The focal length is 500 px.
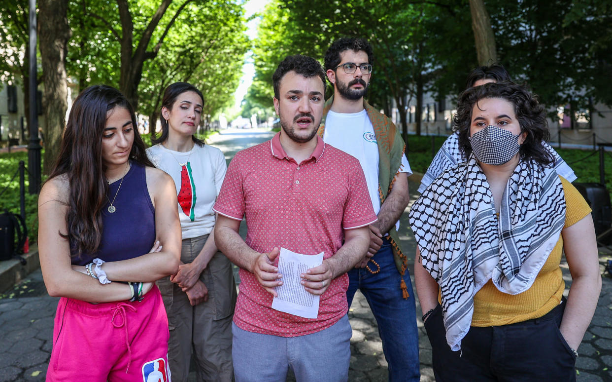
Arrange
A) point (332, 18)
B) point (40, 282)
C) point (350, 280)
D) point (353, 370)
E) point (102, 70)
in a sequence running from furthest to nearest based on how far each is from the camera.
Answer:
point (102, 70) > point (332, 18) > point (40, 282) > point (353, 370) > point (350, 280)

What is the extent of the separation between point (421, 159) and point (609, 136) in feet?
46.7

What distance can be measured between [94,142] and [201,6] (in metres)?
17.5

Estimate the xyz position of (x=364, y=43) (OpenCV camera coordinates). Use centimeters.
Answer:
(38, -95, 324)

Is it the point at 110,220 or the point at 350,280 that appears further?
the point at 350,280

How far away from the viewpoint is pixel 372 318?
5.04 metres

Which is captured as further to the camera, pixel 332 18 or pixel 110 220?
pixel 332 18

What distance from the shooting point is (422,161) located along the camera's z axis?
59.2 feet

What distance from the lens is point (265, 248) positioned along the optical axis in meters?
2.39

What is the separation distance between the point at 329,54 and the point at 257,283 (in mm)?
1653

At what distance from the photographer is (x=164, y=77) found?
80.7 ft

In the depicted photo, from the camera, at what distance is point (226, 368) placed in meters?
3.31

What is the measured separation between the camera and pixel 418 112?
115ft

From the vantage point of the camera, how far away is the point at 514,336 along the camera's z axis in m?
2.11

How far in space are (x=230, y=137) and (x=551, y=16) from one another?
1641 inches

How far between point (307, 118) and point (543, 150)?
1.08 meters

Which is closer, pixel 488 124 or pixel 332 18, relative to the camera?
pixel 488 124

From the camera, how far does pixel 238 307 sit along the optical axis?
2.47 metres

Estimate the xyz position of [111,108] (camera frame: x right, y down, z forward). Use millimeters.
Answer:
(-897, -381, 2305)

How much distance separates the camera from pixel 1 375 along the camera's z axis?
155 inches

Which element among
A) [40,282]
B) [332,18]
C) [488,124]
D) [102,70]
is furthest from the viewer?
[102,70]

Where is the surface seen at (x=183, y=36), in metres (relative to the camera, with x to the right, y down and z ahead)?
(-5.47, -6.85, 22.23)

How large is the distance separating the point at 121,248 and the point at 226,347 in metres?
1.31
